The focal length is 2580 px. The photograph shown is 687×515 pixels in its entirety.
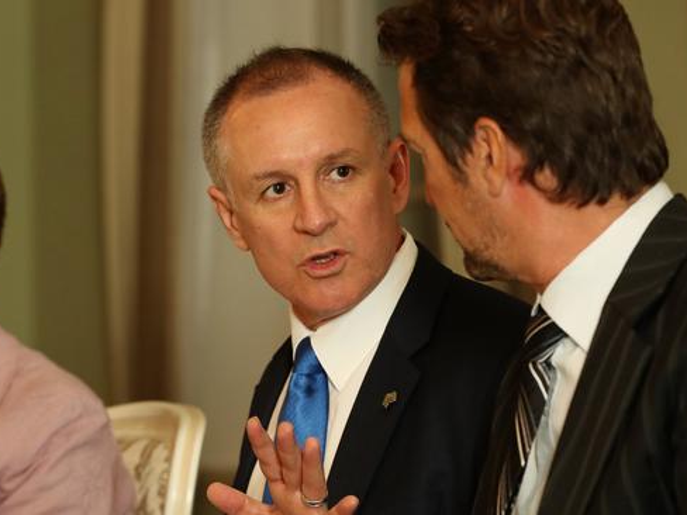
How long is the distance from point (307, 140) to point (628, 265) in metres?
1.21

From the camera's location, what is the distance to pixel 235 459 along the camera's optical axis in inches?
305

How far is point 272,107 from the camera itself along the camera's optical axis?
14.6ft

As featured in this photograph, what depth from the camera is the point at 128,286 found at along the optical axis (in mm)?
8224

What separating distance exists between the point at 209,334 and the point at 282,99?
137 inches

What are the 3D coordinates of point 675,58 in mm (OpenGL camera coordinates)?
(828, 498, -6452)

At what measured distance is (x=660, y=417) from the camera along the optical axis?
116 inches

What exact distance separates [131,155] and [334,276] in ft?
13.2

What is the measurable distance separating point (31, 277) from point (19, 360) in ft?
11.0

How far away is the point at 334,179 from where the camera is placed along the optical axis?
4387 millimetres

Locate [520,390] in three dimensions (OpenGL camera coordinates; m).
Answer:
(0.25, -0.19, -3.63)

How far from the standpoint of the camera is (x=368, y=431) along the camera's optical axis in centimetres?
419

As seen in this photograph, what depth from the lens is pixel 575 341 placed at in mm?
3388

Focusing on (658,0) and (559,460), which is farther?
(658,0)

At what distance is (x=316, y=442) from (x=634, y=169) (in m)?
0.58

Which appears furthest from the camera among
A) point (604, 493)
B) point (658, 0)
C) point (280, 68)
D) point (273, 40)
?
point (273, 40)

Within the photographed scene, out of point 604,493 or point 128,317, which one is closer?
point 604,493

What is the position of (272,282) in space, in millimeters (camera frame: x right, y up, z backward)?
(-124, -43, -4491)

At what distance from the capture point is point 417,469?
4.06 metres

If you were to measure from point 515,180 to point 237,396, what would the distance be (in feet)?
14.9

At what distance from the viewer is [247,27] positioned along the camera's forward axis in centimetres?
781

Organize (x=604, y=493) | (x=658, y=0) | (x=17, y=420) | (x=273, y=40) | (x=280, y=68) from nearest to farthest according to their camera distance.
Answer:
(x=604, y=493) < (x=280, y=68) < (x=17, y=420) < (x=658, y=0) < (x=273, y=40)

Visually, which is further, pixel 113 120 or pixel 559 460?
pixel 113 120
